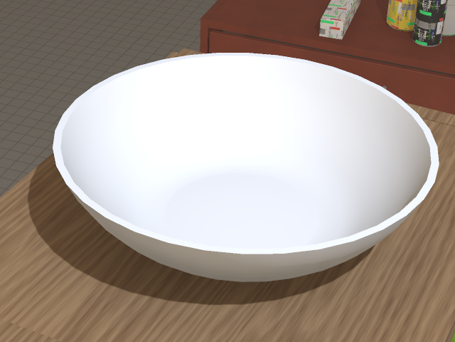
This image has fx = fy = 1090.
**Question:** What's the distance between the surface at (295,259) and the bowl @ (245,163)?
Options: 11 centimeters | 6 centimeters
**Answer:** 11 centimeters

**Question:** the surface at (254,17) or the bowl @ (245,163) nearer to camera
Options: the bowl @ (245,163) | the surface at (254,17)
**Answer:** the bowl @ (245,163)

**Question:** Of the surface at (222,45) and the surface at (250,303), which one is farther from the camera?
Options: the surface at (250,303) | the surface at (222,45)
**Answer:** the surface at (222,45)

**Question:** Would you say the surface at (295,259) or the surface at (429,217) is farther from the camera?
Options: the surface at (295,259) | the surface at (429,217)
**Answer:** the surface at (429,217)

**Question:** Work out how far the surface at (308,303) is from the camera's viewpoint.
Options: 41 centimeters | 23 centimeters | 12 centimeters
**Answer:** 41 centimeters

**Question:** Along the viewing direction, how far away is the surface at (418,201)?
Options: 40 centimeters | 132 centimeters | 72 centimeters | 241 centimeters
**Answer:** 40 centimeters

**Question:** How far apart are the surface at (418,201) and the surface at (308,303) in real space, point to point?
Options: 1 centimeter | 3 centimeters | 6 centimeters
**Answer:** 6 centimeters

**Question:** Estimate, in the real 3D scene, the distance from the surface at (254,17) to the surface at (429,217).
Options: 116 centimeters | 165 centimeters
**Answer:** 165 centimeters

